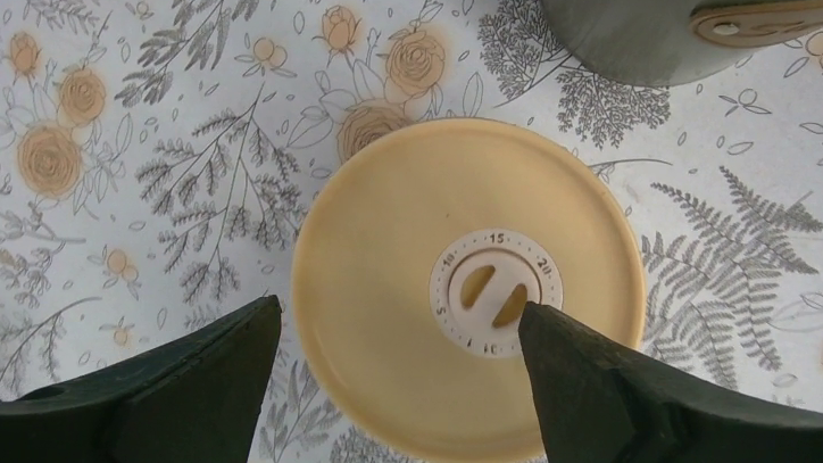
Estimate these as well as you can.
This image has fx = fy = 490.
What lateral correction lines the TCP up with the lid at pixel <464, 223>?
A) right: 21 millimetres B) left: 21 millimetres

A

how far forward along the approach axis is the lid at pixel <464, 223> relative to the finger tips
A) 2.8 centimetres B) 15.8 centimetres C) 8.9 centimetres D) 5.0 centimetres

A

